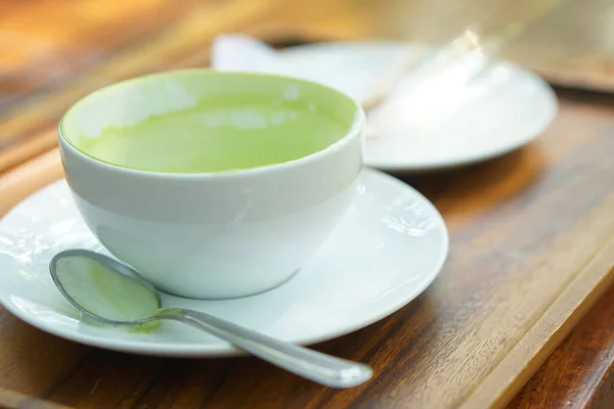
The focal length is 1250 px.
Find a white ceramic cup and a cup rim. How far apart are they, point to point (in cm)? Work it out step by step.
White ceramic cup: pixel (210, 205), depth ≈ 41.5 cm
Cup rim: pixel (229, 173), depth ≈ 41.1 cm
Gap in the image plane ≈ 1.2 cm
Depth gap = 41.5 - 41.1 = 0.4 cm
Distance = √(gap in the image plane² + depth gap²) = √(1.2² + 0.4²) = 1.3 cm
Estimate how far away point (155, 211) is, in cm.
41.8
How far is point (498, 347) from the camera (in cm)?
44.0
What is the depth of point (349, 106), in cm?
46.9
